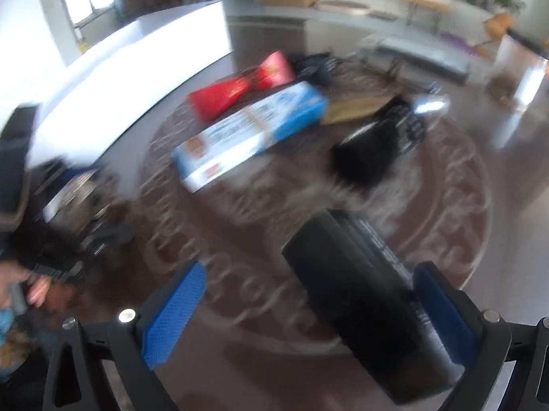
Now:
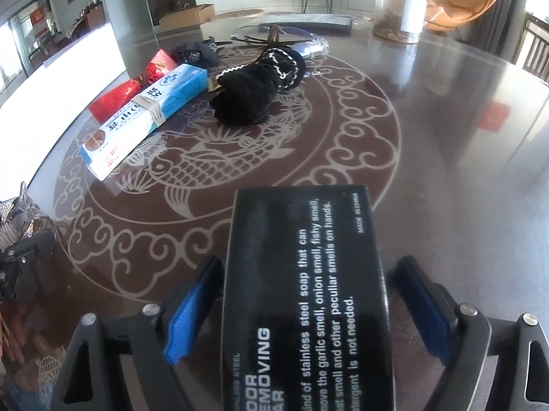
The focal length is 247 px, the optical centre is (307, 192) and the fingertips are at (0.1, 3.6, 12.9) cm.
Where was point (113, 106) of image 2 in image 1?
[215, 105]
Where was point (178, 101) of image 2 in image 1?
[291, 128]
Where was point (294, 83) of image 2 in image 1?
[412, 148]
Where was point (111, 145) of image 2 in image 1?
[214, 159]
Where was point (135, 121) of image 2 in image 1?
[244, 140]
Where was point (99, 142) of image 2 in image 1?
[201, 150]
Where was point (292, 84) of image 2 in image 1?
[410, 149]
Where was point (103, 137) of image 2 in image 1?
[206, 146]
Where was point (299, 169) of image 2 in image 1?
[398, 251]
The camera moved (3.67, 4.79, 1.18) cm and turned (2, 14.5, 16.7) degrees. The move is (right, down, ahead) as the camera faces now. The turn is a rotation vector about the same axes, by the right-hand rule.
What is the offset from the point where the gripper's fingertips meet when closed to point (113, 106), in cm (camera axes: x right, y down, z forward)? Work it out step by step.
Same point in image 1: (215, 105)
Lens distortion: too large to triangulate
Estimated depth ≈ 19.9 cm
Right of the camera ≈ -21.7 cm
Down from the camera ≈ -9.6 cm
From the fingertips = (right, down, depth) − fingertips = (-21.7, -9.6, 19.9) − (0.1, 3.6, 12.9) = (-21.8, -13.2, 7.0) cm
Between the fingers? no
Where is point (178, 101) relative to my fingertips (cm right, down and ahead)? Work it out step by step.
Same point in image 1: (291, 128)
Lens distortion: too large to triangulate
Estimated depth ≈ 19.4 cm
Right of the camera ≈ -11.9 cm
Down from the camera ≈ -8.5 cm
From the fingertips = (right, down, depth) − fingertips = (-11.9, -8.5, 19.4) − (0.1, 3.6, 12.9) = (-12.0, -12.1, 6.5) cm
Between the fingers? no
